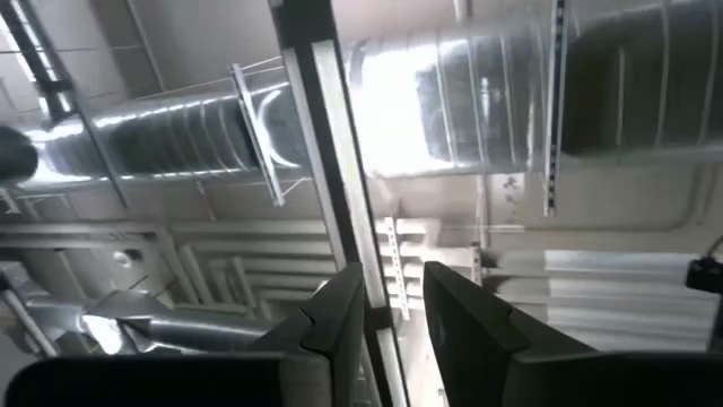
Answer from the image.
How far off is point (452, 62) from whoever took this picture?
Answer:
The camera is 1.17 m from point (452, 62).
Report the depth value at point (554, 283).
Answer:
1.63 m, roughly.
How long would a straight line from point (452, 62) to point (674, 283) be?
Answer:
Estimated: 1.27 m.
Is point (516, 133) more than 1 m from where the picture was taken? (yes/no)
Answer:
yes
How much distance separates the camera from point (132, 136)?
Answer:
Maybe 1.55 m.
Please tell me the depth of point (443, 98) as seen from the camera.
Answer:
That's 1.23 m.
